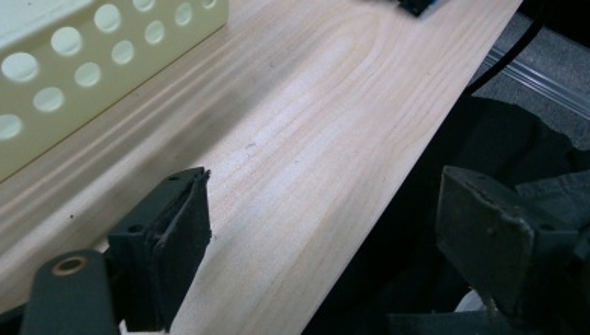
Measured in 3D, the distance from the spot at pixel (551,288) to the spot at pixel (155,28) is 14.5 cm.
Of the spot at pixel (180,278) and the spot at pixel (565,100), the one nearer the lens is the spot at pixel (180,278).
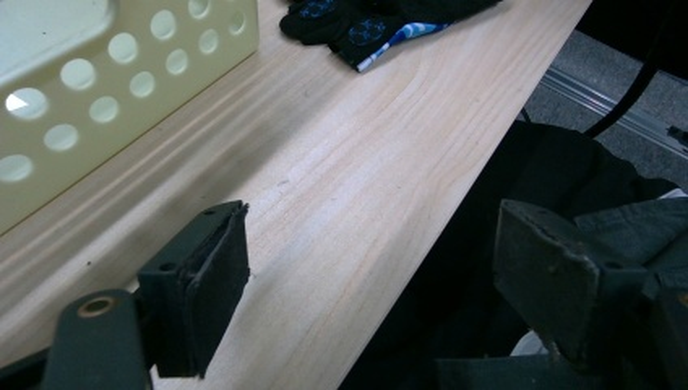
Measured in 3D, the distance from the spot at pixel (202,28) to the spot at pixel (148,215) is 7.0 cm.
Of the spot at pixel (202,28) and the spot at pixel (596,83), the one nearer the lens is the spot at pixel (202,28).
